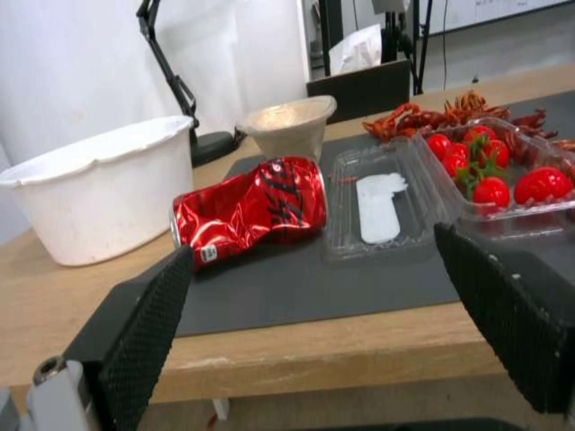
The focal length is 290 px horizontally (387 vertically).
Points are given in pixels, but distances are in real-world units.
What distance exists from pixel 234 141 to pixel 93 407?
2.069 feet

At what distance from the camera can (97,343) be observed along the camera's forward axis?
71mm

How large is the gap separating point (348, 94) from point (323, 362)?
0.561 m

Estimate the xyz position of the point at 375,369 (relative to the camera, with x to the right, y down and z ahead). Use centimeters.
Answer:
(5.3, 6.8, 17.5)

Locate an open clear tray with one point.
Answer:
[419,197]

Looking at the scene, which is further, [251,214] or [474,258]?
[251,214]

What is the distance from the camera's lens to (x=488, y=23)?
2256mm

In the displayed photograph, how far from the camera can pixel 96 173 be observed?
0.983 feet

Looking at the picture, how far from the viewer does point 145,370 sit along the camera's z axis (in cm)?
8.4

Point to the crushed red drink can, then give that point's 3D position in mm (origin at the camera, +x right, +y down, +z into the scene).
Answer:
(251,207), at (-31, -7, 266)

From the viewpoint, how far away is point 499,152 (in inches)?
11.31

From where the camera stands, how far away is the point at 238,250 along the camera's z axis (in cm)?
26.3

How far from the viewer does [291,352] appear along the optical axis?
184 mm

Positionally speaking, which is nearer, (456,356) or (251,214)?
(456,356)

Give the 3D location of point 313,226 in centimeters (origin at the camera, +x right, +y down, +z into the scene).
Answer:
(2.4, 0.6, 26.6)

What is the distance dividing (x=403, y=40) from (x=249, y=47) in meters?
1.577

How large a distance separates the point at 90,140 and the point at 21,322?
0.848 feet

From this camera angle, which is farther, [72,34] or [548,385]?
[72,34]

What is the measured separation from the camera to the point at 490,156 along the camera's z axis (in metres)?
0.286
